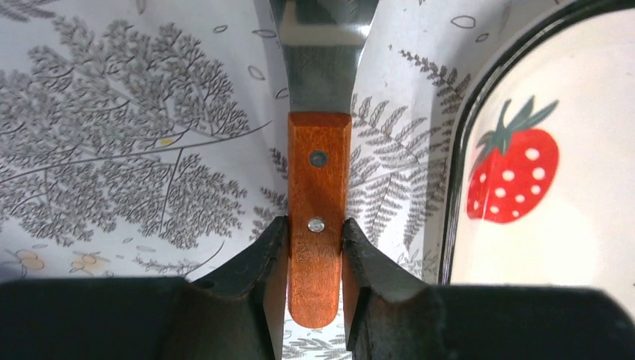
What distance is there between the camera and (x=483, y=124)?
11.9 cm

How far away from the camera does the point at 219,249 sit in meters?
0.17

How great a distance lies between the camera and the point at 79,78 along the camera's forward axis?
0.12 metres

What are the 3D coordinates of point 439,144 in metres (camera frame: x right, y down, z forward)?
(0.051, -0.017, 0.136)

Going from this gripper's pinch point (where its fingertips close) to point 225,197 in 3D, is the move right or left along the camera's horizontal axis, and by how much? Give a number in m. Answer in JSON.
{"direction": "left", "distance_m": 0.041}

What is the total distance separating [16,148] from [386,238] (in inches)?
6.65

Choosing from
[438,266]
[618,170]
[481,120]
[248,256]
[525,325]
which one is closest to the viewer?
[525,325]

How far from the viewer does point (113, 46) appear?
110mm

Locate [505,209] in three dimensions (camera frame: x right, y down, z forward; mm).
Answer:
(89, 12, 153)

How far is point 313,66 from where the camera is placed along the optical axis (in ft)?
0.36

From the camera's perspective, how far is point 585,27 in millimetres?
98

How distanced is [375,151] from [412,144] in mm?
16

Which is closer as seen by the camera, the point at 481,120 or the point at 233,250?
the point at 481,120

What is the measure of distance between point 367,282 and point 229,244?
108 mm

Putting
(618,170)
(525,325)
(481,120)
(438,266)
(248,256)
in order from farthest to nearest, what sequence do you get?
1. (438,266)
2. (618,170)
3. (481,120)
4. (248,256)
5. (525,325)

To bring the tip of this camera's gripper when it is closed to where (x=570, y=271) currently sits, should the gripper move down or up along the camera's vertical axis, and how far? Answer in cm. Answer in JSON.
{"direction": "down", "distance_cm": 3.1}

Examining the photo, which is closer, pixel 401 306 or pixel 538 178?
pixel 401 306

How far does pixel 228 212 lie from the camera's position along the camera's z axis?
15.4 centimetres

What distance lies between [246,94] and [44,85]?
0.242ft

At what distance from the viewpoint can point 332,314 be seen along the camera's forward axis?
15.4cm

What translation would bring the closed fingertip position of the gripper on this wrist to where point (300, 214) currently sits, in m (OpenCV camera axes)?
(-0.005, -0.006, -0.020)

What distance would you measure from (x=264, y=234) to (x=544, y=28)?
0.362 ft

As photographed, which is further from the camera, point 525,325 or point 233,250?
point 233,250

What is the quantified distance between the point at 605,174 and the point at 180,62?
0.607 ft

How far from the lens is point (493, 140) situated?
0.427ft

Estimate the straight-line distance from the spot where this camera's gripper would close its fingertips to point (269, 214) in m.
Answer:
0.02

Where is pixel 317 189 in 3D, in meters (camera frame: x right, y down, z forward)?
(-0.001, 0.002, 0.124)
